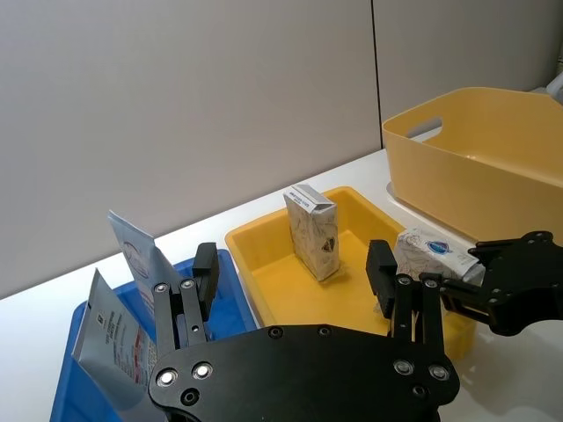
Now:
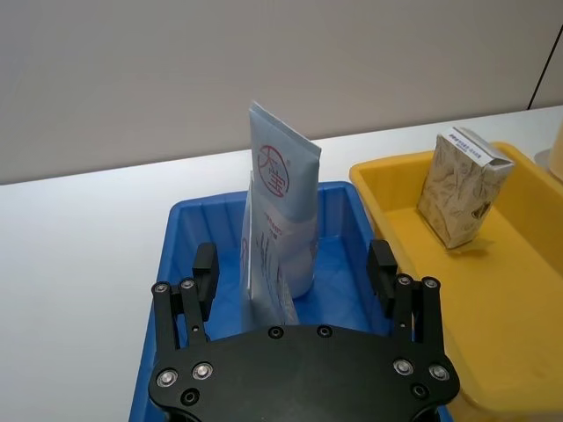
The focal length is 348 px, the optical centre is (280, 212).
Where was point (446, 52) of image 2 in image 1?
[295, 123]
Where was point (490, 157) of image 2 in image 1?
[314, 205]
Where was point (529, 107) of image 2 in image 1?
[381, 147]
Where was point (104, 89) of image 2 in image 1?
[0, 219]
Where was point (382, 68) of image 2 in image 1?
[247, 146]
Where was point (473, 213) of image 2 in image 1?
[323, 248]
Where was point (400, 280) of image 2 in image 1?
on the gripper
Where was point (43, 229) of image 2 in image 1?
out of view
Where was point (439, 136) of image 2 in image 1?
[284, 195]
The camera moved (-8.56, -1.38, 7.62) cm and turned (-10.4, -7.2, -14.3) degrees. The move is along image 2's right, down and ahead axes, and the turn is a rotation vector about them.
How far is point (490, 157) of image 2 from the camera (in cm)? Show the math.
In image 1: (314, 205)
Lens distortion: small
With the camera's turn undone = (314, 205) rotated by (10.4, 7.2, 14.3) degrees = (368, 155)
Disparity in x = 368 − 490 = -122 px
Pixels from centre = 368 − 280 = 88 px
Depth = (focal length × move right − pixels from centre × move ahead) ÷ disparity = (348 × (-8.56) − 88 × 7.62) ÷ (-122) = (-2978.88 − 670.56) ÷ (-122) = -3649.44 ÷ (-122) = 29.9 cm
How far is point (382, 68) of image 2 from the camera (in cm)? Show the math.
In image 1: (247, 146)
Lens distortion: small
With the camera's turn undone = (247, 146) rotated by (10.4, 7.2, 14.3) degrees = (316, 77)
Disparity in x = 316 − 382 = -66 px
Pixels from centre = 316 − 280 = 36 px
Depth = (focal length × move right − pixels from centre × move ahead) ÷ disparity = (348 × (-8.56) − 36 × 7.62) ÷ (-66) = (-2978.88 − 274.32) ÷ (-66) = -3253.2 ÷ (-66) = 49.3 cm
